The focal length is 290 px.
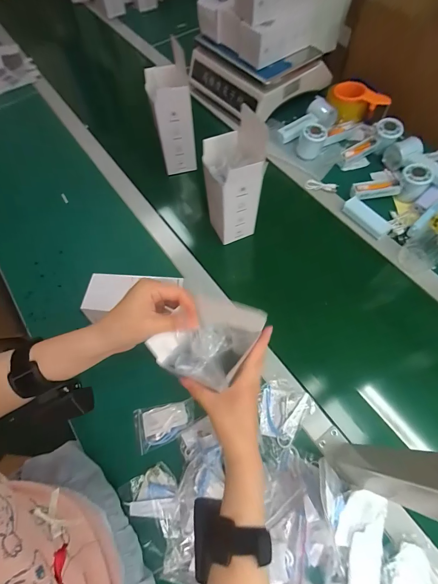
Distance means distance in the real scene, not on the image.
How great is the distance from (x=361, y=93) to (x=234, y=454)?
89.4cm

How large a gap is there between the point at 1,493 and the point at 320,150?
80.6 cm

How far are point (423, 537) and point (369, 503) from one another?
0.084 metres

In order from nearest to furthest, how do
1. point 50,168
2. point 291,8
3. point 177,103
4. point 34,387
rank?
1. point 34,387
2. point 177,103
3. point 291,8
4. point 50,168

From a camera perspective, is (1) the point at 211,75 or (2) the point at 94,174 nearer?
(1) the point at 211,75

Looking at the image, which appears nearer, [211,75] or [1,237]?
[211,75]

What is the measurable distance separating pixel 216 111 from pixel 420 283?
0.658 meters

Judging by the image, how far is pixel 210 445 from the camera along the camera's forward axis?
42.2 cm

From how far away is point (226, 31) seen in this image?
72.2cm

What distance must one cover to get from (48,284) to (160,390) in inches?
12.63

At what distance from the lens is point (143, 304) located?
0.293 metres

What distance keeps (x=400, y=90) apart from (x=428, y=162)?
2.837 ft

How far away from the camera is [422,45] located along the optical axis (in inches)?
41.43

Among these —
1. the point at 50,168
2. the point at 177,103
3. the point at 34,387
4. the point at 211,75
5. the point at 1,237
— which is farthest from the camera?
the point at 1,237

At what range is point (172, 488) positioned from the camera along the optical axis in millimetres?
420

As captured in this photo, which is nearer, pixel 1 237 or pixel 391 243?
pixel 391 243

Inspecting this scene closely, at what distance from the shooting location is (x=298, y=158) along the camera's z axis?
723mm

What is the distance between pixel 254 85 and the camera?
0.709 meters

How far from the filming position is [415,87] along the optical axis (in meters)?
1.217

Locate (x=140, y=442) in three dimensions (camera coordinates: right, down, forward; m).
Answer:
(-0.124, 0.236, 0.456)

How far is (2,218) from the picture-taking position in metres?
1.072

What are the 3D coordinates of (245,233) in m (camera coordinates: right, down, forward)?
(0.055, -0.122, 0.609)

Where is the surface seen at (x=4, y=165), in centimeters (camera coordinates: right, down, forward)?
(-70.0, -41.2, 94.9)
